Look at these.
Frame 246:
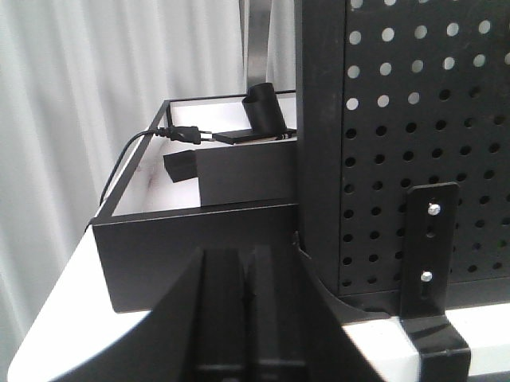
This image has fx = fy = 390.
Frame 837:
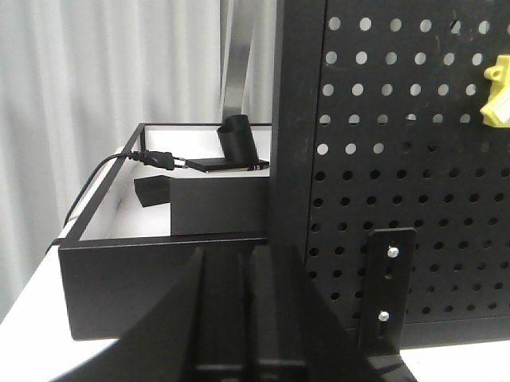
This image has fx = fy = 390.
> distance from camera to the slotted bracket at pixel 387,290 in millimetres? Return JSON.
{"answer_mm": 247}
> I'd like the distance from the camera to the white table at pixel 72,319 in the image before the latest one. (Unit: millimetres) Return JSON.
{"answer_mm": 281}
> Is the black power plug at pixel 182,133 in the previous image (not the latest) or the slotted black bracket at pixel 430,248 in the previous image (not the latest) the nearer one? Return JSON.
{"answer": "slotted black bracket"}
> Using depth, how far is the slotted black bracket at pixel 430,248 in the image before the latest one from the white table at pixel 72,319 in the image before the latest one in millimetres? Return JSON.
{"answer_mm": 244}
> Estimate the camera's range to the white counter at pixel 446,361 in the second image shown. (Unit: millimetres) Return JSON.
{"answer_mm": 263}
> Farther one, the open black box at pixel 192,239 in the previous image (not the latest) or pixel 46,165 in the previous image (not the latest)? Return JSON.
{"answer": "pixel 46,165 in the previous image (not the latest)"}
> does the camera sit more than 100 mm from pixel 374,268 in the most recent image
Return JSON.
{"answer": true}
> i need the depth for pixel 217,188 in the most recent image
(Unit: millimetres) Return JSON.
{"answer_mm": 276}
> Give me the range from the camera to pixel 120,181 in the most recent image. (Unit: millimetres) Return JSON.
{"answer_mm": 426}
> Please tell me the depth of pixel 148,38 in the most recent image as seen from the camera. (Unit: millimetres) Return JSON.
{"answer_mm": 880}
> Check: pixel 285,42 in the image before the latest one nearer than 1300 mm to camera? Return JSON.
{"answer": true}
